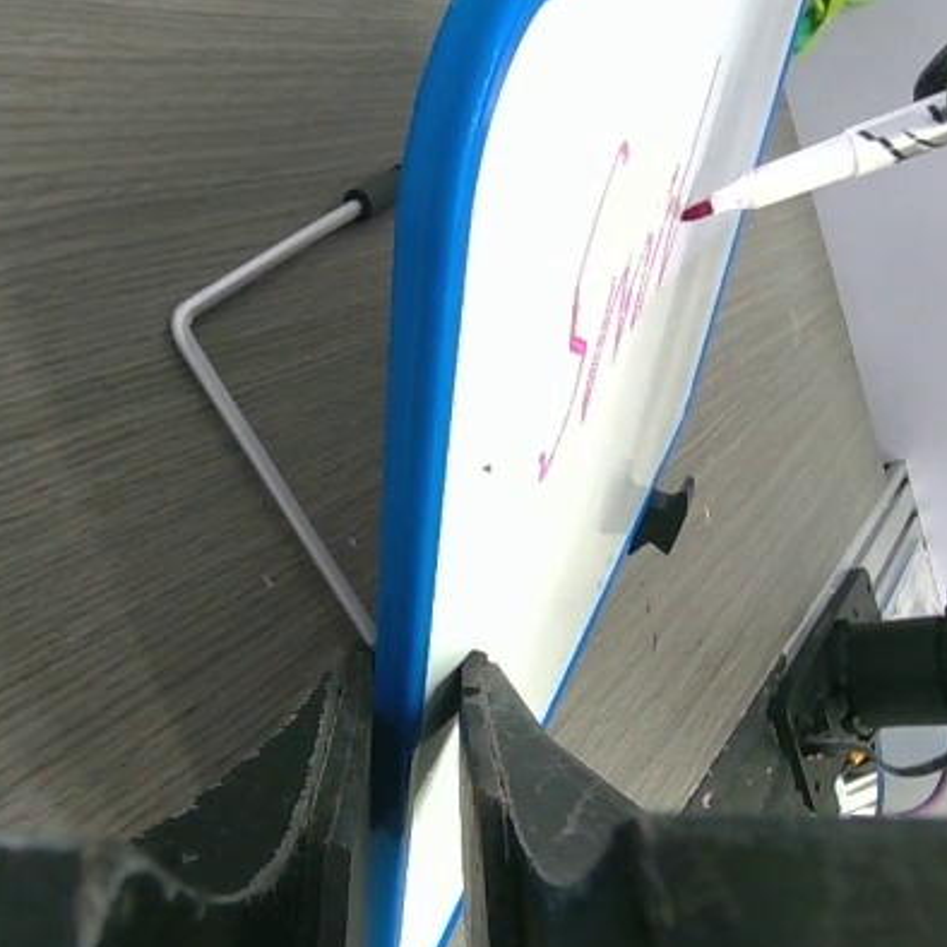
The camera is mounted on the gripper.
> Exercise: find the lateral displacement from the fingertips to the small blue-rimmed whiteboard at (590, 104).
Roughly 0.9 inches right.
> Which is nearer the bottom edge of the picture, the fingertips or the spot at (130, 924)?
The spot at (130, 924) is nearer the bottom of the picture than the fingertips.
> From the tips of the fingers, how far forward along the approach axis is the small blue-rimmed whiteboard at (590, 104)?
The small blue-rimmed whiteboard at (590, 104): 1.4 inches.
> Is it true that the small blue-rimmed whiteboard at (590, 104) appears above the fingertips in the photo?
Yes.
